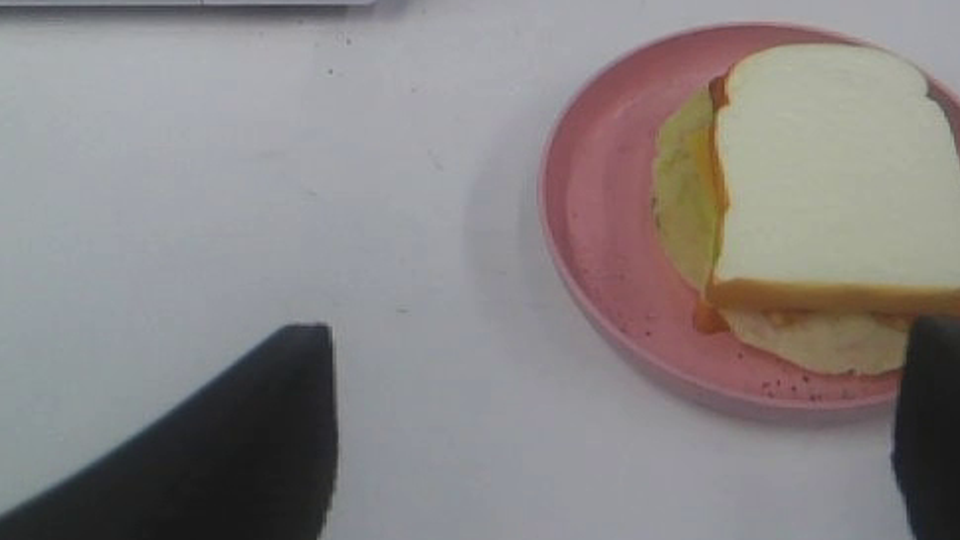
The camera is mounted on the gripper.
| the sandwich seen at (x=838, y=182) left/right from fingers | 9cm right |
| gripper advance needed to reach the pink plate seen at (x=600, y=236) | 30cm |
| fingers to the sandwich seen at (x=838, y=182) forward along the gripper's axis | 26cm |
